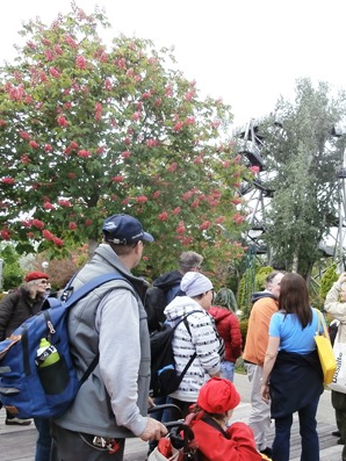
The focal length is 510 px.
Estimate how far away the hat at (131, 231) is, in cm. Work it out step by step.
Opposite edges: (103, 239), (151, 234)
Real size ≈ 22.2 cm
Apparent size = sqrt((151 - 103)^2 + (239 - 234)^2) = 48 px
Depth = focal length * real size / apparent size = 510 * 22.2 / 48 = 235.9 cm
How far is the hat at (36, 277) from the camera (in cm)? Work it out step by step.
Opposite edges: (24, 279), (48, 276)
Real size ≈ 25.8 cm
Apparent size = sqrt((48 - 24)^2 + (279 - 276)^2) = 24 px
Depth = focal length * real size / apparent size = 510 * 25.8 / 24 = 548.2 cm
